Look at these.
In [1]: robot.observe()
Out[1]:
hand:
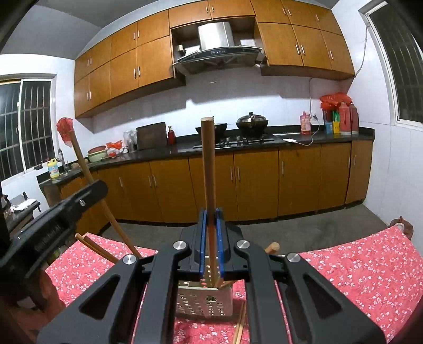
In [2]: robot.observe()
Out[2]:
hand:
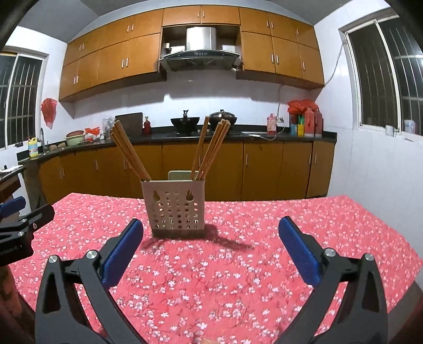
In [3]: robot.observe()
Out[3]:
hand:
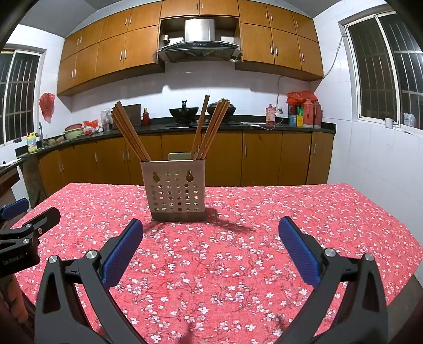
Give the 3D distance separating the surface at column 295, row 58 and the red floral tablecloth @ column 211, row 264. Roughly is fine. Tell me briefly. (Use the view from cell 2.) It comes to 2.2 m.
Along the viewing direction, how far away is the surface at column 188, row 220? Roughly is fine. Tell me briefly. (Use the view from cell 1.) The camera is 1.6 m from the surface at column 188, row 220.
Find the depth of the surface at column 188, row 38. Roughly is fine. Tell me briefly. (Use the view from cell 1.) It's 1.5 m away.
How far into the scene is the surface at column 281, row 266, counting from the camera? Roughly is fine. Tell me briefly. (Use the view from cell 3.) Approximately 0.2 m.
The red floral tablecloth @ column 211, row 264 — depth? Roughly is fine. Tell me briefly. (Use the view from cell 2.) Its depth is about 0.3 m.
